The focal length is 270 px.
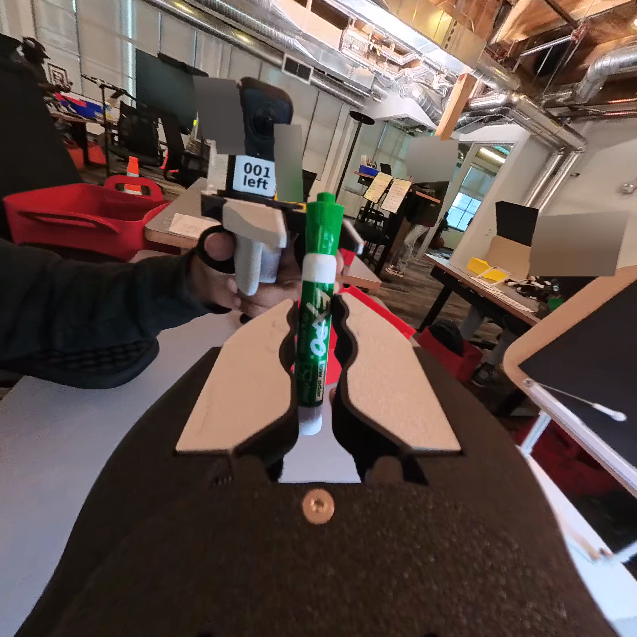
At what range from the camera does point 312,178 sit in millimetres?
4242

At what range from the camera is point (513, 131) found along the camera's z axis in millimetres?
4381

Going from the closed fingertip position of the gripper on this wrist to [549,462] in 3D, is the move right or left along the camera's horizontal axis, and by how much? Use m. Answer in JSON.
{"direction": "right", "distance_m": 1.172}

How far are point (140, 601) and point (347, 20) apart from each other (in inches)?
258.06

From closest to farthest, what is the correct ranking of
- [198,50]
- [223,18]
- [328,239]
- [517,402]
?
[328,239], [517,402], [223,18], [198,50]

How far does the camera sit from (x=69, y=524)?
23.3cm

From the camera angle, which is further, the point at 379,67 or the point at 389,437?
the point at 379,67

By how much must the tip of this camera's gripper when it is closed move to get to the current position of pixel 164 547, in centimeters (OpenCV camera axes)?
(-2.5, 4.7, -9.9)

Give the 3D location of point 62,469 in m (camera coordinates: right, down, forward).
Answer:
(-0.253, 0.149, 0.264)

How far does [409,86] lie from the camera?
15.147ft

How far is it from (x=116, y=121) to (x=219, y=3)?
99.04 inches

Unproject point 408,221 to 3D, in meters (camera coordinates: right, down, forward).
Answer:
(1.215, -1.309, 3.617)

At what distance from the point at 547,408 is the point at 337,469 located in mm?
295

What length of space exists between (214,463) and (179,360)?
0.419 metres

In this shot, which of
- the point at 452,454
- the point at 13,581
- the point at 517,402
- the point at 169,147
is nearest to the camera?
the point at 452,454

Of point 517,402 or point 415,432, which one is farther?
point 517,402

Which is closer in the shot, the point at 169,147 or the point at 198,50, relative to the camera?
the point at 169,147

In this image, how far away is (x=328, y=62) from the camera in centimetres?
493.1

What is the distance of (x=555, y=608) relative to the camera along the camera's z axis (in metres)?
0.039

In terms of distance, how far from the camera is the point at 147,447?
6.3 cm

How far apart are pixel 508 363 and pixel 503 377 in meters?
2.428

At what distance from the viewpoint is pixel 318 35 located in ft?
14.261

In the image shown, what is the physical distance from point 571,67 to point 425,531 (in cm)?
603.3

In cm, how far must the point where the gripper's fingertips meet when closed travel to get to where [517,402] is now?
222.2

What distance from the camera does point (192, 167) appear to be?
9.643 ft

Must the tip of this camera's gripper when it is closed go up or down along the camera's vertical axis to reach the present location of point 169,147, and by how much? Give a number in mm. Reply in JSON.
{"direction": "up", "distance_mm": 1861}

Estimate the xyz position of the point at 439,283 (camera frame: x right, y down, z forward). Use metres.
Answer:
(2.242, -0.643, 4.954)
